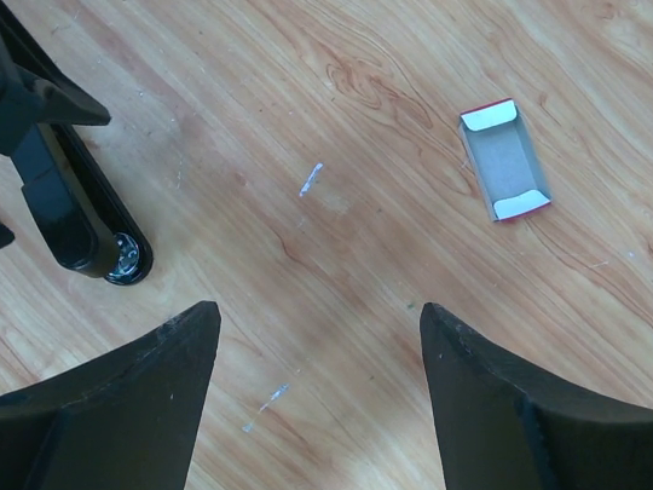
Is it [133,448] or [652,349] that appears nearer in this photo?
[133,448]

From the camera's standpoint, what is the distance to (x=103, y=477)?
78 millimetres

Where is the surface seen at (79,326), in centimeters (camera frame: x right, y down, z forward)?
(-16.8, 5.5, 32.2)

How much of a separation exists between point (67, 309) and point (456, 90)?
30.5 cm

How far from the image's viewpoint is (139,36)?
0.334 metres

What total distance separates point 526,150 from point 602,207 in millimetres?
64

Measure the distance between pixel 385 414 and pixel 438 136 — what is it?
0.189m

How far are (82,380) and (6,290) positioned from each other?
298mm

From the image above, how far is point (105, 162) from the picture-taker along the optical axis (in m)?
0.329

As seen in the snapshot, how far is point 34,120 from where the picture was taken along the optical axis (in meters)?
0.159

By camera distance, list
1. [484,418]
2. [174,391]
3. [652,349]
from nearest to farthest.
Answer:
[484,418] < [174,391] < [652,349]

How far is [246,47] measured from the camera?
32.9cm

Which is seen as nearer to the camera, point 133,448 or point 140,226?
point 133,448

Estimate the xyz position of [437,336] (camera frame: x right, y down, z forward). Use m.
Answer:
(0.030, 0.025, 0.126)

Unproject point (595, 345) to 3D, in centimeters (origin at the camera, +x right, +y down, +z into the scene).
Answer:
(17.8, 6.6, 30.3)

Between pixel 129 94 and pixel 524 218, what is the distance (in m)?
0.283

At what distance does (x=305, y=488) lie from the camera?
306mm

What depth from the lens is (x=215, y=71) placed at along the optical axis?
32.9 cm

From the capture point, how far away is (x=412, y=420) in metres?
0.306

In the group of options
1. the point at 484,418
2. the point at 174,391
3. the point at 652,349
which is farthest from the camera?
the point at 652,349

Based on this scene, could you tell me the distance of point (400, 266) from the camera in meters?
0.313
